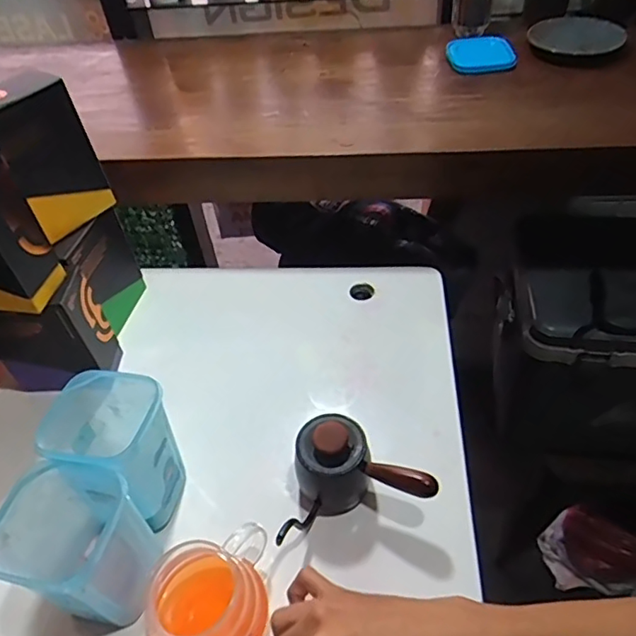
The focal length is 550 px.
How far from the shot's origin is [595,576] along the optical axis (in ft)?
3.853

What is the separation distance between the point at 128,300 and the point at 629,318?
2.385ft

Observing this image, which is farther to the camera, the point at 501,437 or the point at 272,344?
the point at 501,437

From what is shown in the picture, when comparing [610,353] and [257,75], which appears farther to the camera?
[257,75]

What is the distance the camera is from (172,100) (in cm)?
92.7

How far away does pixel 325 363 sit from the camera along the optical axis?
0.690m

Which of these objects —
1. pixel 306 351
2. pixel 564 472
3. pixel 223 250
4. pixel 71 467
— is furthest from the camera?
pixel 223 250

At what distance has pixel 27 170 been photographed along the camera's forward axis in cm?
57.5

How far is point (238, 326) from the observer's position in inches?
28.20

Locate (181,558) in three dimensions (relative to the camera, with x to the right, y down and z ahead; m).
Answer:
(-0.115, 0.203, 0.462)

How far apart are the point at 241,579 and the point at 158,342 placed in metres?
0.345

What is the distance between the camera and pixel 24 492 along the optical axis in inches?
18.01

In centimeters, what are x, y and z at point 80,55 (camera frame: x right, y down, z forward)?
(-41.9, -46.3, 96.1)

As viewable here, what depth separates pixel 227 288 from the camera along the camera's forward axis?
0.736m

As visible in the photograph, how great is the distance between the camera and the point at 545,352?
2.754 feet

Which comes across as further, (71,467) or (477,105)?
(477,105)

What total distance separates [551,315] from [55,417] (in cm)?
68.3

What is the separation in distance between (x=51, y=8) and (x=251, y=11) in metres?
0.390

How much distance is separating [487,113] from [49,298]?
1.937 feet

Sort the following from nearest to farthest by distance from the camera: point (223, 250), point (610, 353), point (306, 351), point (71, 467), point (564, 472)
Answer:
point (71, 467), point (306, 351), point (610, 353), point (564, 472), point (223, 250)

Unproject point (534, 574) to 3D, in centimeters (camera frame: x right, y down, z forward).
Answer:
(48.5, 57.3, 122.2)

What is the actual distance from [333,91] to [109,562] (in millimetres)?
706

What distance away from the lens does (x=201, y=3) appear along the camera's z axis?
991 millimetres
